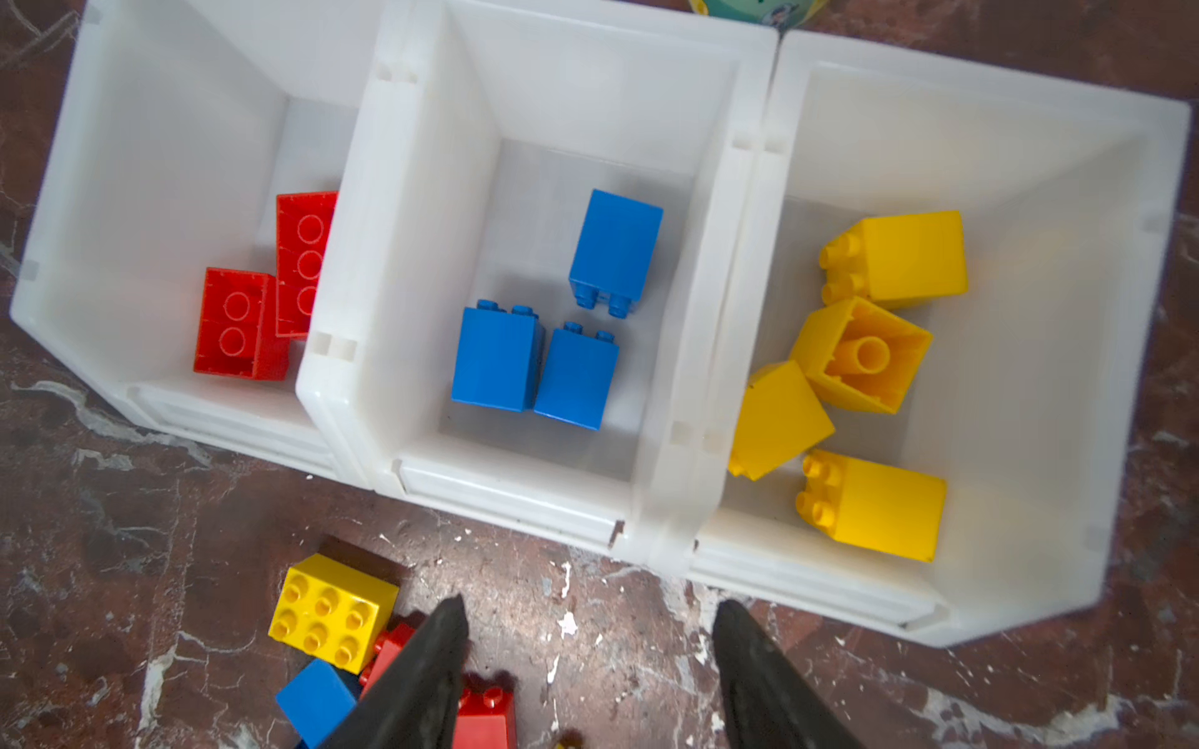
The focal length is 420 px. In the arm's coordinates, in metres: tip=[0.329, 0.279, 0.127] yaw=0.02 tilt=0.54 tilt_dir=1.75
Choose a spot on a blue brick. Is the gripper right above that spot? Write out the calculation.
Blue brick: at (581, 360)
Spot straight below the gripper: (598, 527)
Error right in the image ≈ -0.009 m
Error up in the image ≈ 0.064 m
Image right, in the arm's axes = (cos(yaw), sin(yaw)) = (cos(0.02), sin(0.02)) = (1.000, 0.020)
Image up, in the arm's axes = (-sin(yaw), cos(yaw)) = (-0.020, 1.000)
Move = error right * image right + error up * image up = -0.009 * (1.000, 0.020) + 0.064 * (-0.020, 1.000) = (-0.010, 0.064) m
Target = tip + move = (0.329, 0.279) + (-0.010, 0.064) = (0.319, 0.343) m
Length of the move = sqrt((-0.010)^2 + 0.064^2) = 0.065 m
Lined up (within 0.02 m)? 0.065 >= 0.02, so no
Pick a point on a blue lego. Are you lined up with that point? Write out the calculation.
Blue lego: at (609, 269)
Spot straight below the gripper: (598, 527)
Error right in the image ≈ 0.005 m
Error up in the image ≈ 0.099 m
Image right, in the arm's axes = (cos(yaw), sin(yaw)) = (cos(0.02), sin(0.02)) = (1.000, 0.020)
Image up, in the arm's axes = (-sin(yaw), cos(yaw)) = (-0.020, 1.000)
Move = error right * image right + error up * image up = 0.005 * (1.000, 0.020) + 0.099 * (-0.020, 1.000) = (0.003, 0.099) m
Target = tip + move = (0.329, 0.279) + (0.003, 0.099) = (0.332, 0.378) m
Length of the move = sqrt(0.003^2 + 0.099^2) = 0.099 m
Lined up (within 0.02 m)? 0.099 >= 0.02, so no
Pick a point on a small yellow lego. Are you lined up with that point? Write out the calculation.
Small yellow lego: at (876, 505)
Spot straight below the gripper: (598, 527)
Error right in the image ≈ 0.110 m
Error up in the image ≈ 0.007 m
Image right, in the arm's axes = (cos(yaw), sin(yaw)) = (cos(0.02), sin(0.02)) = (1.000, 0.020)
Image up, in the arm's axes = (-sin(yaw), cos(yaw)) = (-0.020, 1.000)
Move = error right * image right + error up * image up = 0.110 * (1.000, 0.020) + 0.007 * (-0.020, 1.000) = (0.110, 0.009) m
Target = tip + move = (0.329, 0.279) + (0.110, 0.009) = (0.439, 0.288) m
Length of the move = sqrt(0.110^2 + 0.009^2) = 0.110 m
Lined up (within 0.02 m)? 0.110 >= 0.02, so no
